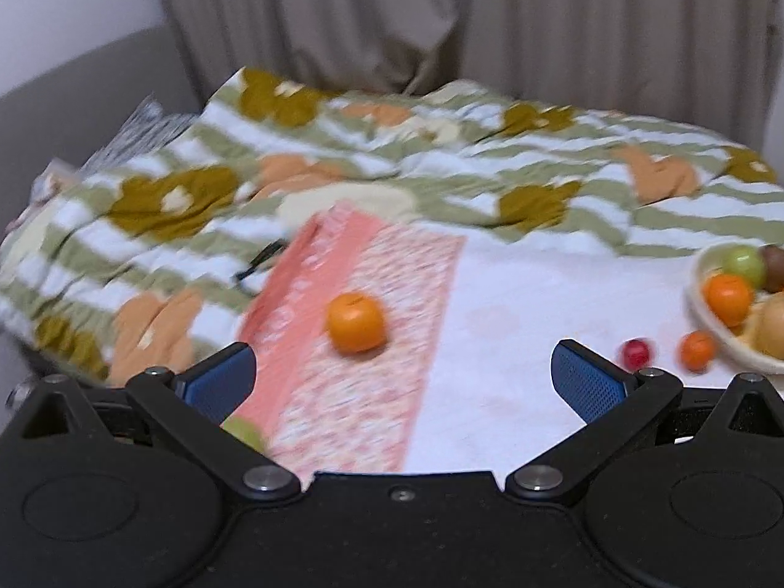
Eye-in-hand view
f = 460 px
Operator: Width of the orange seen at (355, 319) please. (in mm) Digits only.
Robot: 52
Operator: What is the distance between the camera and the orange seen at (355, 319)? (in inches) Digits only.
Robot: 15.7
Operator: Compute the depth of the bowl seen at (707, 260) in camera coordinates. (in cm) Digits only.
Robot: 43.5
